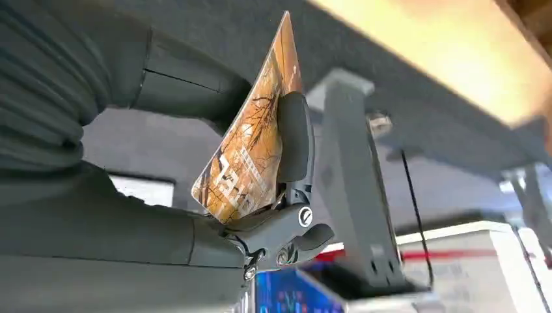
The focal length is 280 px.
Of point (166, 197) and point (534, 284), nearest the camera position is point (166, 197).
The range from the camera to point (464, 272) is 4.33 meters.
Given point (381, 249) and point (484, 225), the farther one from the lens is point (484, 225).
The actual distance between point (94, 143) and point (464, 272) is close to 5.17 meters.
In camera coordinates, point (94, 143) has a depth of 2.01 meters.
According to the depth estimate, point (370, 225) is 1.18 meters from the camera.
